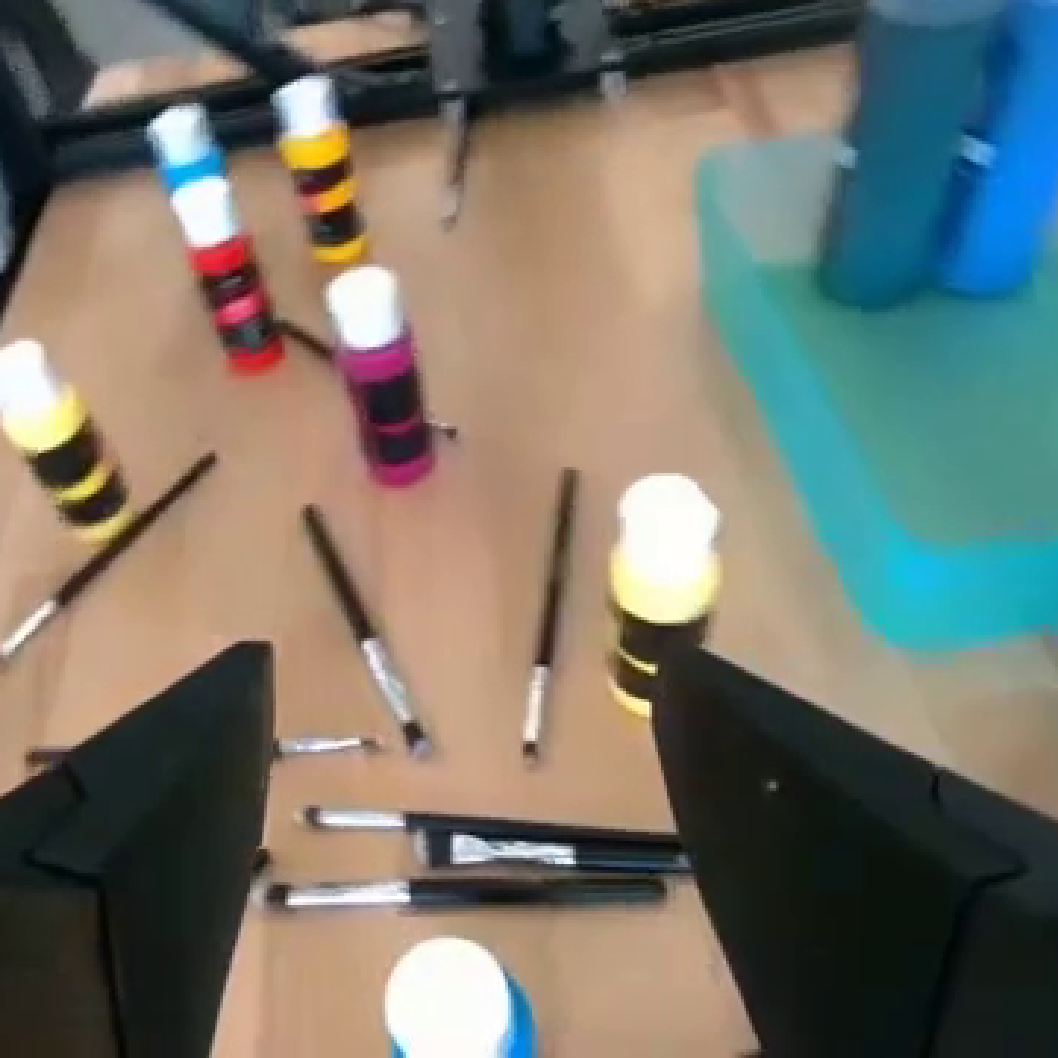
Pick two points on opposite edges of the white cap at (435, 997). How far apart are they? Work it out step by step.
Real span ≈ 2.7 cm
Edges: (386, 997), (509, 997)
Span in pixels = 509 − 386 = 123 px
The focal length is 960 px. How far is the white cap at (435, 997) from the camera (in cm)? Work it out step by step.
Depth = focal length × real span / span in pixels = 960 × 2.7 / 123 = 21.1 cm
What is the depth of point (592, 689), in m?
0.358
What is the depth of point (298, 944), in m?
0.314
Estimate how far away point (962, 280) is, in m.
0.440
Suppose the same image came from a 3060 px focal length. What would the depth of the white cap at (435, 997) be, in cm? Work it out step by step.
Depth = focal length × real span / span in pixels = 3060 × 2.7 / 123 = 67.2 cm
